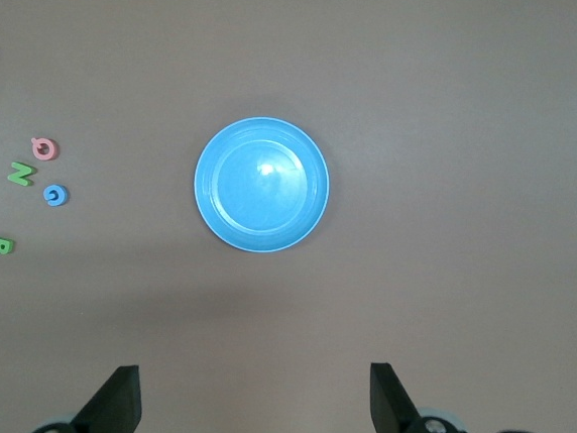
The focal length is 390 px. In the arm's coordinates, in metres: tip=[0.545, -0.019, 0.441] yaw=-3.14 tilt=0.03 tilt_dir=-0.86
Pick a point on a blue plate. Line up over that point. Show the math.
Blue plate: pixel (261, 186)
Spot straight below the gripper: (276, 242)
Error right in the image ≈ -0.022 m
Error up in the image ≈ 0.084 m
Image right, in the arm's axes = (cos(yaw), sin(yaw)) = (cos(-3.14), sin(-3.14)) = (-1.000, -0.002)
Image up, in the arm's axes = (-sin(yaw), cos(yaw)) = (0.002, -1.000)
Move = error right · image right + error up · image up = -0.022 · (-1.000, -0.002) + 0.084 · (0.002, -1.000) = (0.022, -0.084) m
New position = tip + move = (0.545, -0.019) + (0.022, -0.084) = (0.567, -0.103) m
Distance to move = √(0.022² + (-0.084)²) = 0.087 m
Lined up to begin with (within 0.02 m)? 0.087 ≥ 0.02, so no
